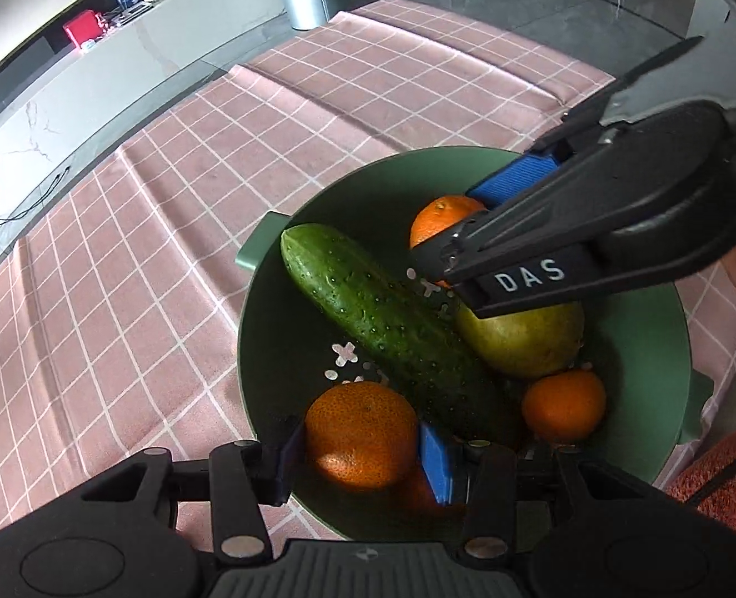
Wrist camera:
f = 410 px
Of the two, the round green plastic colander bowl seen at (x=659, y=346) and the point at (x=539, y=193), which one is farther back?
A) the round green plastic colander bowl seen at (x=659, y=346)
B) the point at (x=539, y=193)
A) the round green plastic colander bowl seen at (x=659, y=346)
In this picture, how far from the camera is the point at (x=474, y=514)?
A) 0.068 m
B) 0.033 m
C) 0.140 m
A) 0.068 m
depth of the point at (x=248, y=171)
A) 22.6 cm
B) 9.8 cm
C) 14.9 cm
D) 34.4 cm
D) 34.4 cm
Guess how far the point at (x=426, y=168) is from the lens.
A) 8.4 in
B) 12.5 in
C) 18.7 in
A) 8.4 in
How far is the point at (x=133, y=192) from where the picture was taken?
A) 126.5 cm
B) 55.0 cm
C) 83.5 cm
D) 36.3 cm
D) 36.3 cm
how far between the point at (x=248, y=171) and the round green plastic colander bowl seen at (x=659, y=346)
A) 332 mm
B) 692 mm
A) 332 mm
